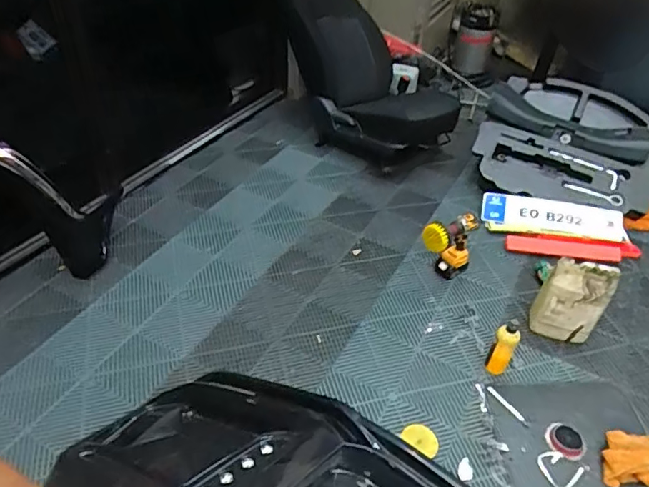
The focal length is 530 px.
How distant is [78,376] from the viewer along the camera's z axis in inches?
58.74

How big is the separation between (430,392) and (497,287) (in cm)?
52.5

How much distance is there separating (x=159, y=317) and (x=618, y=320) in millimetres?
1517

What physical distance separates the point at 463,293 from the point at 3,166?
1.527m

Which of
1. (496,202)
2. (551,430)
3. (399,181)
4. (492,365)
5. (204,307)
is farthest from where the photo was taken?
(399,181)

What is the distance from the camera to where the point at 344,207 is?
7.099ft

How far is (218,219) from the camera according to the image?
6.641ft

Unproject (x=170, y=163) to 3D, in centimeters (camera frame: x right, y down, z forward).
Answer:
(-67.8, -35.3, 233.5)

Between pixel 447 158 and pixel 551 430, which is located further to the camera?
pixel 447 158

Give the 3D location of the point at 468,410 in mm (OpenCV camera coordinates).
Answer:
(402, 465, 1478)

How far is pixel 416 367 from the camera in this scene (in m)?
1.593

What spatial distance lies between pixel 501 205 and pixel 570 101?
0.635m

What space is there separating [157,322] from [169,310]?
57mm

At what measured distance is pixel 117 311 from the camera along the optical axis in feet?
5.567

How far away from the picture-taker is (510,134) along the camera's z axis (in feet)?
7.431

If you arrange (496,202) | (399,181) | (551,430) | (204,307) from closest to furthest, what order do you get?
(551,430), (204,307), (496,202), (399,181)

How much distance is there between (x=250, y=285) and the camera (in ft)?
6.079

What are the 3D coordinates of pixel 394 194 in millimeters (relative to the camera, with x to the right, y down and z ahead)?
(297, -205, 2228)

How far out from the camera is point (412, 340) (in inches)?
65.86

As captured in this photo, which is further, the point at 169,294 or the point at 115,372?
the point at 169,294

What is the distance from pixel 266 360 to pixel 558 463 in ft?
2.776

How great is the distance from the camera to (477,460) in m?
1.377

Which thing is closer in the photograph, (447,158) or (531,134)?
(531,134)
